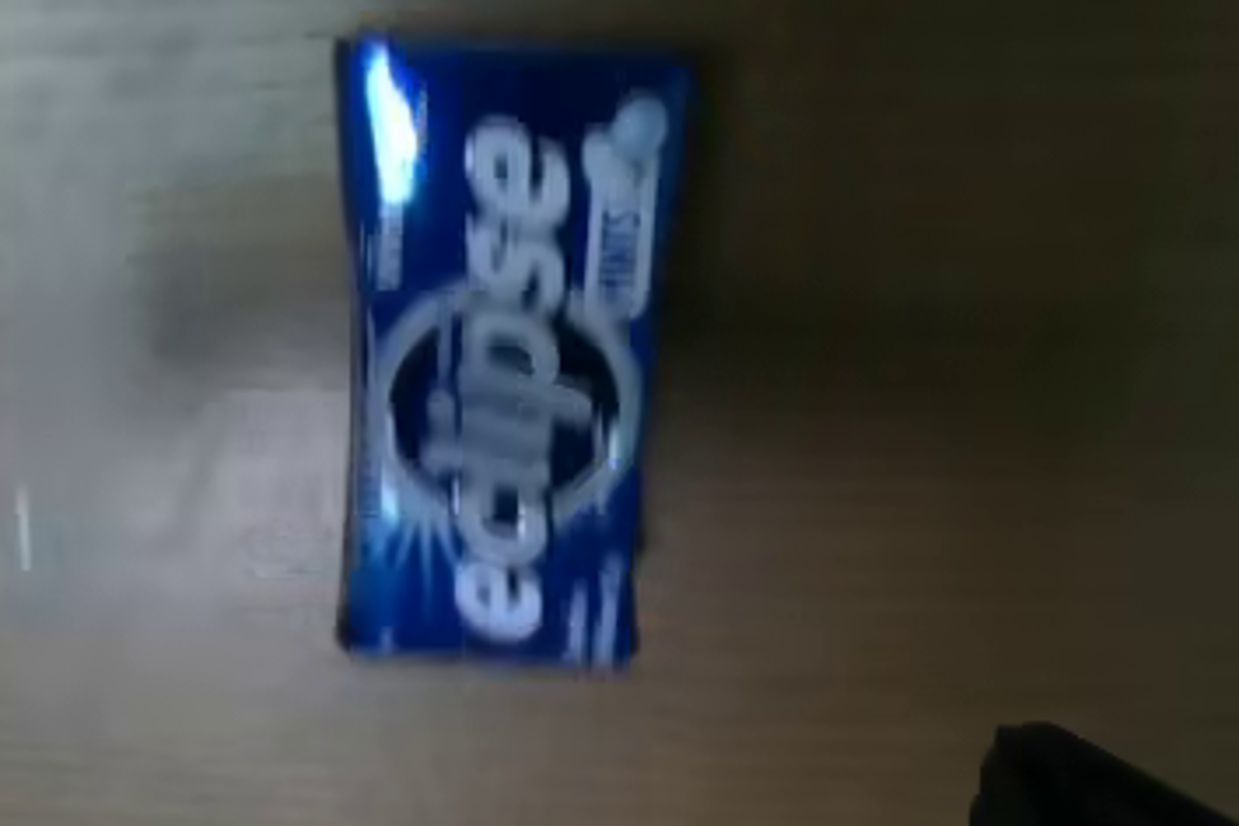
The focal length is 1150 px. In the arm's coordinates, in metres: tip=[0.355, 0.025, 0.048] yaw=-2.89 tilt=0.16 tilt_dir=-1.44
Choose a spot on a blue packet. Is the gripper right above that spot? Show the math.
Blue packet: at (505, 358)
Spot straight below the gripper: (457, 525)
Offset right in the picture ≈ 0.004 m
Offset up in the picture ≈ 0.021 m
Picture right, in the arm's axes = (cos(yaw), sin(yaw)) = (cos(-2.89), sin(-2.89)) = (-0.969, -0.249)
Picture up, in the arm's axes = (-sin(yaw), cos(yaw)) = (0.249, -0.969)
Move = offset right × picture right + offset up × picture up = 0.004 × (-0.969, -0.249) + 0.021 × (0.249, -0.969) = (0.001, -0.021) m
Goal = tip + move = (0.355, 0.025) + (0.001, -0.021) = (0.356, 0.004) m
Distance to move = √(0.001² + (-0.021)²) = 0.021 m
Lined up (within 0.02 m)? 0.021 ≥ 0.02, so no
